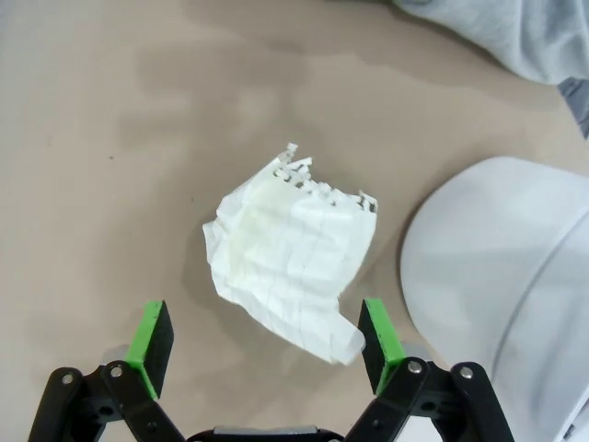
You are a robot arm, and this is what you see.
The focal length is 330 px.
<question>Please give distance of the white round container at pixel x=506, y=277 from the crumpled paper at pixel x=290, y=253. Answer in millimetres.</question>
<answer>They're about 90 millimetres apart.</answer>
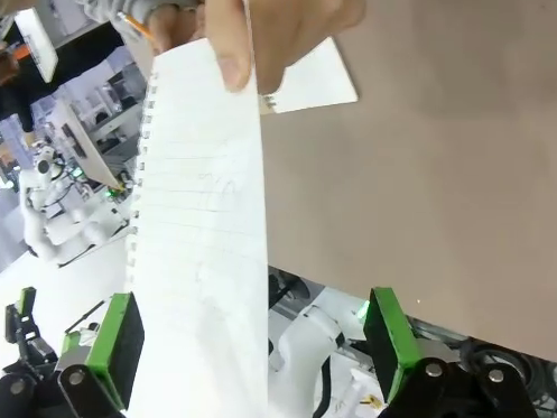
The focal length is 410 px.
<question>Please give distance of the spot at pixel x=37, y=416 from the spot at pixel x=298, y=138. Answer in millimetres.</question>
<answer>They're about 455 millimetres apart.</answer>
